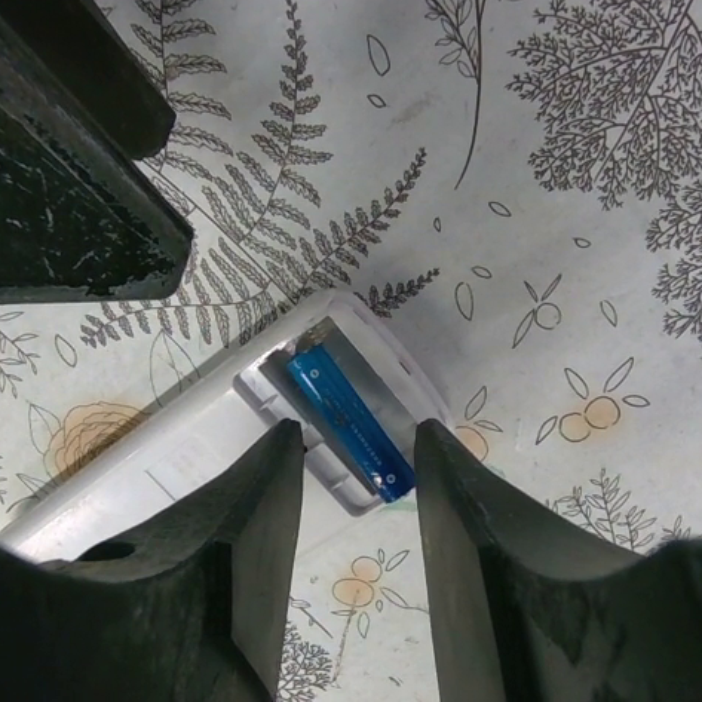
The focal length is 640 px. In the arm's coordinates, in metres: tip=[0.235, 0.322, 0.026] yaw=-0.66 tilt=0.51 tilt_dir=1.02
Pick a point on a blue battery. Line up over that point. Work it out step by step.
Blue battery: at (316, 374)
Going straight down, the gripper lands at: (359, 421)
Gap right in the image ~ -0.009 m
Gap up in the image ~ 0.012 m
Image right, in the arm's axes = (cos(yaw), sin(yaw)) = (cos(-0.66), sin(-0.66)) = (0.790, -0.613)
Image up, in the arm's axes = (-sin(yaw), cos(yaw)) = (0.613, 0.790)
Move = gap right * image right + gap up * image up = -0.009 * (0.790, -0.613) + 0.012 * (0.613, 0.790) = (0.000, 0.015) m
Target = tip + move = (0.235, 0.322) + (0.000, 0.015) = (0.235, 0.337) m
Length of the move = sqrt(0.000**2 + 0.015**2) = 0.015 m
Already lined up (within 0.02 m)? 0.015 < 0.02, so yes
